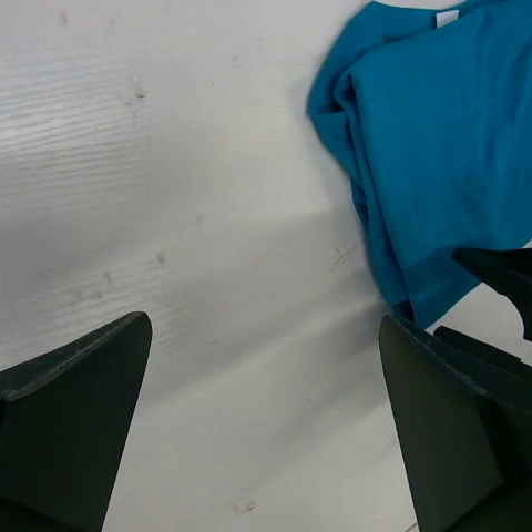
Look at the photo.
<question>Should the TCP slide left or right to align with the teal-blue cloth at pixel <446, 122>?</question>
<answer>Right.</answer>
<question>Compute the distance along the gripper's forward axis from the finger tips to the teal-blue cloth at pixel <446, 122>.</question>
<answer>~20.1cm.</answer>
